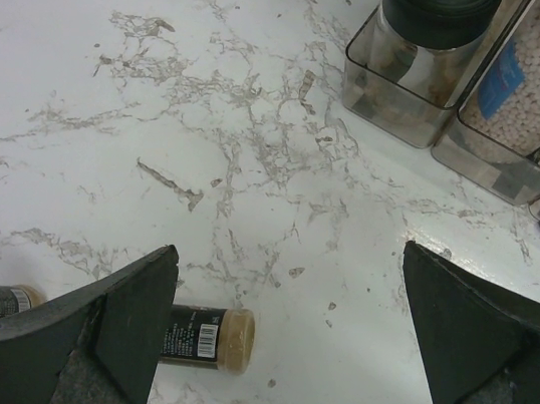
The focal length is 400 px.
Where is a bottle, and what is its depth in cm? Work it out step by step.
Location: (204, 337)
Opposite edges: (204, 367), (214, 309)
Apparent size = √((214 - 204)² + (367 - 309)²) = 59 px
Physical size ≈ 3.4 cm
Depth = focal length × physical size / apparent size = 400 × 3.4 / 59 = 23.1 cm
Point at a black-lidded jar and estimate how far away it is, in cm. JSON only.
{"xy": [439, 8], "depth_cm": 19.3}
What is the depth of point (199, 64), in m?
0.33
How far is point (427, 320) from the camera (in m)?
0.12
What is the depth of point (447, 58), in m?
0.22
